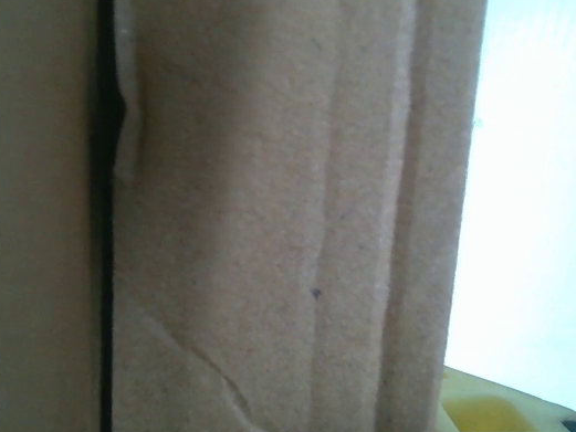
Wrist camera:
### Is the spot at (391, 341) nearer to the point the photo was taken from than the spot at (564, 344)? (yes/no)
Yes.

### In the actual world, the spot at (515, 135) is how far from the spot at (562, 84)? A rough figure will do.
23 mm.

### For the spot at (375, 401) and the spot at (510, 58), which is farther from the camera?
The spot at (510, 58).

